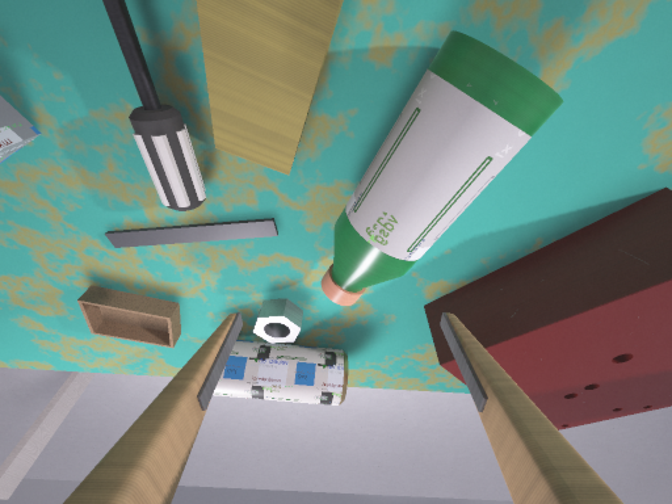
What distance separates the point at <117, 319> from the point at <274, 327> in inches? 6.2
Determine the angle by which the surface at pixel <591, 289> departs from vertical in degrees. 0
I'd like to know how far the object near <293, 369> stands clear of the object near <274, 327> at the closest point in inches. 0.6
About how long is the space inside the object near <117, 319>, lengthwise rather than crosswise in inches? 2.7
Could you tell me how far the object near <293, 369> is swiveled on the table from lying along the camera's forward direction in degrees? 84
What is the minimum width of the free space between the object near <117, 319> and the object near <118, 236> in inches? 2.3
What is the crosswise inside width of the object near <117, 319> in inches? 1.8
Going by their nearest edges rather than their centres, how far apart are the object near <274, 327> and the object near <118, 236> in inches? 2.8
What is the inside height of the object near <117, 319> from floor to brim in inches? 0.6
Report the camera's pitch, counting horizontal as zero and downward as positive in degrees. 50
